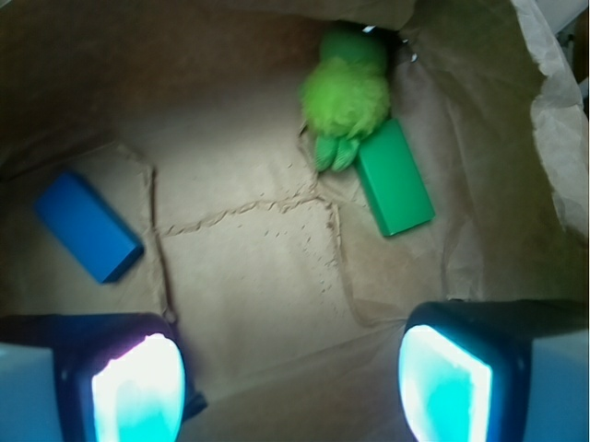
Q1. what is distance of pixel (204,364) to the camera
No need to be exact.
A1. 17 cm

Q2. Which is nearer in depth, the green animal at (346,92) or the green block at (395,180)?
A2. The green animal

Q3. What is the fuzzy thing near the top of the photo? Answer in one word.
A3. toy

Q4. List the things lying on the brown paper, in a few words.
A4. two blocks and a fuzzy toy

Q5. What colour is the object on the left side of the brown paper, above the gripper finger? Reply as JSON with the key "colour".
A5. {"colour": "blue"}

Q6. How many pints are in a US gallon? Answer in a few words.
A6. eight pints

